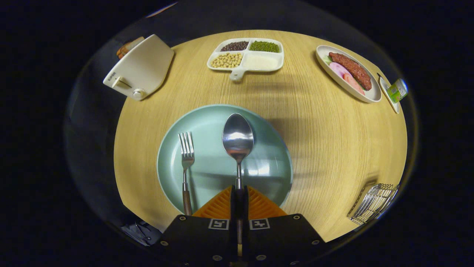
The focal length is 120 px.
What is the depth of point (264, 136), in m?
0.17
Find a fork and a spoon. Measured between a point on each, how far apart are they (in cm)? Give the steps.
Fork: at (185, 135), depth ≈ 18.9 cm
Spoon: at (237, 134), depth ≈ 16.4 cm
Offset across the image ≈ 8.9 cm
Depth offset = 18.9 − 16.4 = 2.5 cm
Total distance = √(offset across the image² + depth offset²) = √(8.9² + 2.5²) = 9.2 cm
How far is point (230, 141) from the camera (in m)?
0.16
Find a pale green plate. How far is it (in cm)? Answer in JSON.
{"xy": [267, 167], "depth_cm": 16.4}
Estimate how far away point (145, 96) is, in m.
0.23
